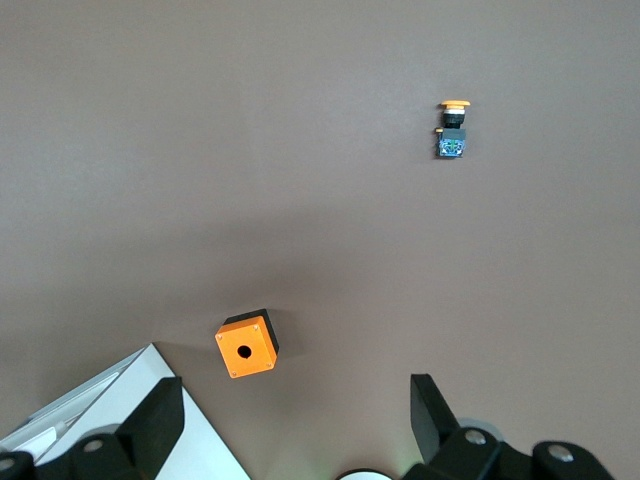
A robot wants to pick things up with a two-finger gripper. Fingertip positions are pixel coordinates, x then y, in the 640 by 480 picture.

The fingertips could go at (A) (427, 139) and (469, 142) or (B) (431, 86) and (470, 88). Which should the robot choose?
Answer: A

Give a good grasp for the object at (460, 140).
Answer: [[429, 128], [469, 130]]

